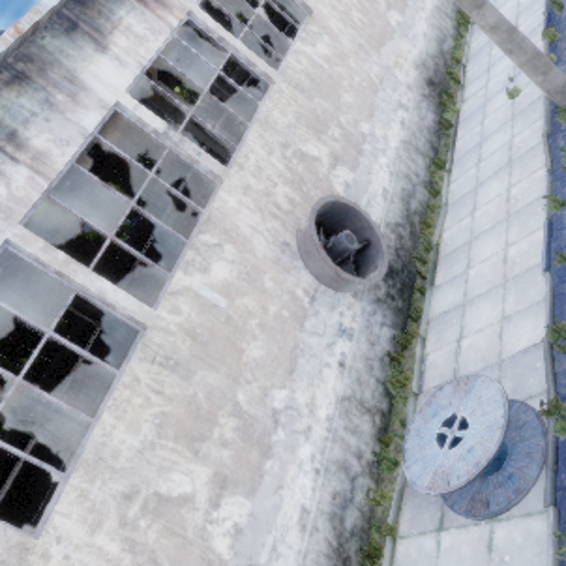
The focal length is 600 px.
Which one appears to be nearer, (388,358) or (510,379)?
(510,379)

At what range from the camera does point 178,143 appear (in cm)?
1248

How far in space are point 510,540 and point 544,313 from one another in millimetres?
3967

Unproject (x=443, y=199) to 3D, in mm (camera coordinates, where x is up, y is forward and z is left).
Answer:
(2149, 16200, -4201)

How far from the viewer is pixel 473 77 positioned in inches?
787

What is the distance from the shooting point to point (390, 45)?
65.8 ft

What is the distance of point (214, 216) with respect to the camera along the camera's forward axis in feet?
39.8

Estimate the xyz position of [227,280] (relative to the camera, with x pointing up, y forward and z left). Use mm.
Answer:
(23, 11574, 1086)

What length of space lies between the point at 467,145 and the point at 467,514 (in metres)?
11.2

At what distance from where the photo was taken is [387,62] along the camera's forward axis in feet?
63.6

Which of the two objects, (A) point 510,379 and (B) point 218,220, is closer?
(A) point 510,379

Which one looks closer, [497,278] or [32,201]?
[32,201]

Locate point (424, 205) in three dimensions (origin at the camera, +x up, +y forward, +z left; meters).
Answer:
(2.10, 16.94, -3.88)

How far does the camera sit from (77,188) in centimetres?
3278

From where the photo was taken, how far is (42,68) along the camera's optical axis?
11.3m

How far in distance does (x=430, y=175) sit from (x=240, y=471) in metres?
10.7

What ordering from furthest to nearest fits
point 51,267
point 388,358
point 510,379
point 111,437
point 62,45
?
point 388,358 → point 62,45 → point 510,379 → point 51,267 → point 111,437

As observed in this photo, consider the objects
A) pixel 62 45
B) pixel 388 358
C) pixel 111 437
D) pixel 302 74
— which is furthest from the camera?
pixel 302 74

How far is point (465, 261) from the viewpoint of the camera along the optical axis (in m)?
13.7

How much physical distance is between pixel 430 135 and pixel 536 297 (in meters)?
9.17

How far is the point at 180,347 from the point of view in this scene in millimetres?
10266

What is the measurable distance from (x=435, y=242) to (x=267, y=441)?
24.2ft

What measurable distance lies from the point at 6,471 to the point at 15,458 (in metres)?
2.48
